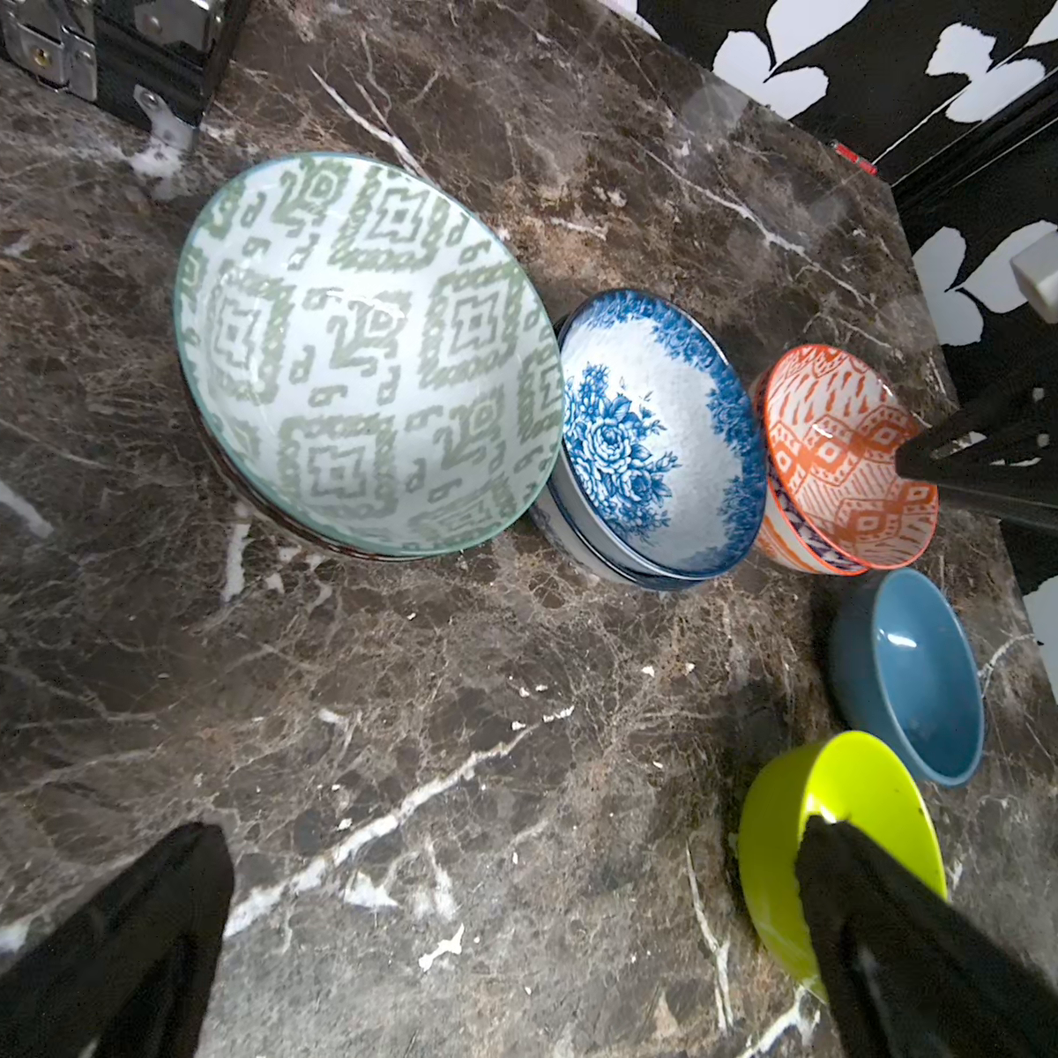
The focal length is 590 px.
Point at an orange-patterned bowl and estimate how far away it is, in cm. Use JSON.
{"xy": [837, 424], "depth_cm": 32.3}
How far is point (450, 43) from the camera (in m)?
0.337
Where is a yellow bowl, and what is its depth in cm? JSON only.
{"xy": [848, 780], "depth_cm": 29.8}
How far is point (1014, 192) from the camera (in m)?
0.629
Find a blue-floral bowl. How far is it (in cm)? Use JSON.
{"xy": [666, 457], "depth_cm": 28.8}
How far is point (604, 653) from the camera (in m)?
0.280
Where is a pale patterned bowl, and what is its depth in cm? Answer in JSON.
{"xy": [366, 339], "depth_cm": 21.7}
